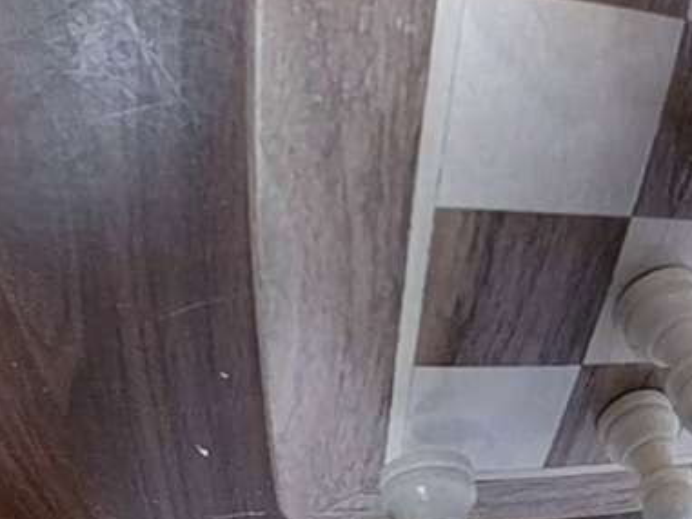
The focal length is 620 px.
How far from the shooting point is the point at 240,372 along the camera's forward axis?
0.137 metres

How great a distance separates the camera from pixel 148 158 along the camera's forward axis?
106mm

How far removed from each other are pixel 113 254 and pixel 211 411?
4.7 cm

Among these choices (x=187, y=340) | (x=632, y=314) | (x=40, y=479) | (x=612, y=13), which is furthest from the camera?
(x=40, y=479)

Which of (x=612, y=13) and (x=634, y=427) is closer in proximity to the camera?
(x=612, y=13)

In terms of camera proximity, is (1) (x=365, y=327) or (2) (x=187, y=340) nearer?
(1) (x=365, y=327)

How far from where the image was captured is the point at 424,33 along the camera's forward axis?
0.229 feet

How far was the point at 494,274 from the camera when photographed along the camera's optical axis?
0.090m

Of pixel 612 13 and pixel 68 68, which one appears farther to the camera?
pixel 68 68

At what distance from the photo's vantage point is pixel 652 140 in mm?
77

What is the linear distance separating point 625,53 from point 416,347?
55 millimetres

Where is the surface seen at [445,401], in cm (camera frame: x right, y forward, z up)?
(1.7, 10.6, -2.5)

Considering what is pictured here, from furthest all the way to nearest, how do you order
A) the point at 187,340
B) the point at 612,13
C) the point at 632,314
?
the point at 187,340 → the point at 632,314 → the point at 612,13

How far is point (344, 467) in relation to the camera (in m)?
0.117

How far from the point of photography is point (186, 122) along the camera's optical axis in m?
0.102

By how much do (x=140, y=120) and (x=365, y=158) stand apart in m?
0.046

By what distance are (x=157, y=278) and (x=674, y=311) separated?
96mm

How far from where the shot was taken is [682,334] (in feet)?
0.268

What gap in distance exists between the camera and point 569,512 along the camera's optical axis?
0.130 metres

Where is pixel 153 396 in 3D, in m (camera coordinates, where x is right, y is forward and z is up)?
(-0.047, 0.142, -0.033)

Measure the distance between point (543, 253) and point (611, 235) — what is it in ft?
0.035

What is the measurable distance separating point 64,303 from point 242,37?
7.1 centimetres

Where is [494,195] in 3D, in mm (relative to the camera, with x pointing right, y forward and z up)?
(20, 82, 9)
